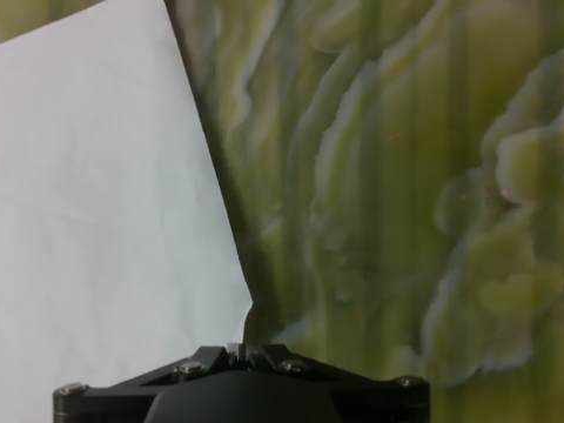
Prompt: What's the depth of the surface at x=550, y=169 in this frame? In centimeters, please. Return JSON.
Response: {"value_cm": 25.4}

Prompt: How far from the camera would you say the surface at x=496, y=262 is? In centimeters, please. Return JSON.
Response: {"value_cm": 26.2}

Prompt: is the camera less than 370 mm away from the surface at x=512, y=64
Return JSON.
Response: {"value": true}

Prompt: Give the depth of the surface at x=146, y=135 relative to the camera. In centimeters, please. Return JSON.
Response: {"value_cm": 27.2}

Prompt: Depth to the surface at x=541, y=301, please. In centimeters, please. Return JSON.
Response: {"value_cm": 26.2}

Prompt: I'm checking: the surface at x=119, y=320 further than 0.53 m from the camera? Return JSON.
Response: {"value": false}

